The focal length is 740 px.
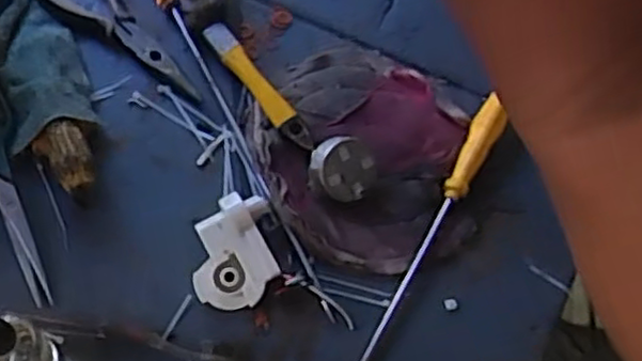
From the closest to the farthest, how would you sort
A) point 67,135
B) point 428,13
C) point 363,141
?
point 67,135, point 363,141, point 428,13

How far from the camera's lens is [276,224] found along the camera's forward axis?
1.878ft

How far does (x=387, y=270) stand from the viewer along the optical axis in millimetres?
579

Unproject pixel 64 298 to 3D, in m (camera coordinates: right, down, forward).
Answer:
(-0.193, 0.089, 0.534)

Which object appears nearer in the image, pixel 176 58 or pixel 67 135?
pixel 67 135

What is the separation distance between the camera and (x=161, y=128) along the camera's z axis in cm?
60.2

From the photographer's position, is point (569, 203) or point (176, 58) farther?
point (176, 58)

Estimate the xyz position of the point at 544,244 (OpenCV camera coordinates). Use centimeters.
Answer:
(16.7, 5.0, 59.8)

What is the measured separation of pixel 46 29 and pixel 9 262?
20.0 centimetres

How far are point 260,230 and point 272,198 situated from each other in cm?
3.9

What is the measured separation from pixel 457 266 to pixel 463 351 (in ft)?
0.21

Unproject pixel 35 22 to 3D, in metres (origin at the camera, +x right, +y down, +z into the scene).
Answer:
(-0.239, -0.133, 0.604)

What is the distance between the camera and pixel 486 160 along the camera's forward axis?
61.0 centimetres

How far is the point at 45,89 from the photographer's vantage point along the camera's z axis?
56.1 cm

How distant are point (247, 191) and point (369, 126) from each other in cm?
11.1

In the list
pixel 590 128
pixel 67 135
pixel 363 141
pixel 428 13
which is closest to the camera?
pixel 590 128

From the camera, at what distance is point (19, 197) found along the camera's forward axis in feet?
1.81

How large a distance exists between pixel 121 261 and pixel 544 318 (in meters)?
0.32

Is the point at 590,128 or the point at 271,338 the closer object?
the point at 590,128

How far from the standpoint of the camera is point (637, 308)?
24.9 cm

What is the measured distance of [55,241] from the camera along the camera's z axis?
1.808ft

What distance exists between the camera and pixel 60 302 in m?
0.53

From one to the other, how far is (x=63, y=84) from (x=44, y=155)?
0.06m
